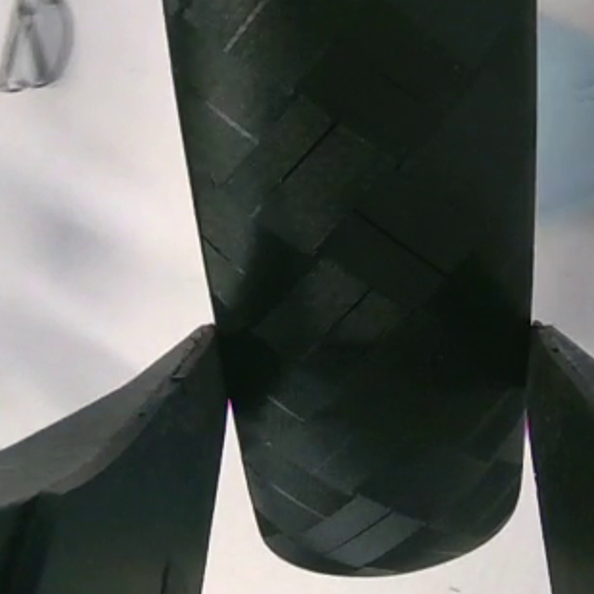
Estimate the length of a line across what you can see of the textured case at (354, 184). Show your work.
Physical size ≈ 5.7 cm
Opposite edges: (194, 189), (533, 180)
Apparent size = √((533 − 194)² + (189 − 180)²) = 339 px
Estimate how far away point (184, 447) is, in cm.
11.2
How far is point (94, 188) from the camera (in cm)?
42.3
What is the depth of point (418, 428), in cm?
13.9
